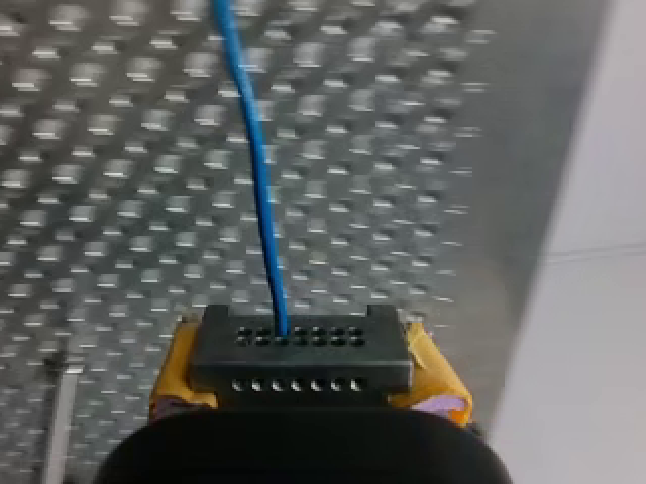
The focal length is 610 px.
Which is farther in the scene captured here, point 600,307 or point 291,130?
point 600,307

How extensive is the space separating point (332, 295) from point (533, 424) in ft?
1.850

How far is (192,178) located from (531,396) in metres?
0.651

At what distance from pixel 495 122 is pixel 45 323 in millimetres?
227

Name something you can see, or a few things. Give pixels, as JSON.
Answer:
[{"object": "blue cable", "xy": [263, 202]}]

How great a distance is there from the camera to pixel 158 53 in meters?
0.213

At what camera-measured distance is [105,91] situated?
0.219 metres

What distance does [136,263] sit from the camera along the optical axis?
0.275 metres

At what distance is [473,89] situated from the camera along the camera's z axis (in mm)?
244

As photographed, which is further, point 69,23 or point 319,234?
point 319,234

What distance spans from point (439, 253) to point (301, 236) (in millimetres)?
70

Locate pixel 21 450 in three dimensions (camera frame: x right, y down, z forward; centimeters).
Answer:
(-18.2, 12.6, 35.5)

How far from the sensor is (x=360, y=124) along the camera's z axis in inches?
9.67

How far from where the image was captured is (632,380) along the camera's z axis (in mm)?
779

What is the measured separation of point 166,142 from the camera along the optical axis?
23.7 centimetres

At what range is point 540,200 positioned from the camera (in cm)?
28.7

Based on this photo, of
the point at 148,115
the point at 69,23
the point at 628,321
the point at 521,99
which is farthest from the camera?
the point at 628,321

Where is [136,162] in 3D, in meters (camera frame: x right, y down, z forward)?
(-0.075, -0.032, 0.240)
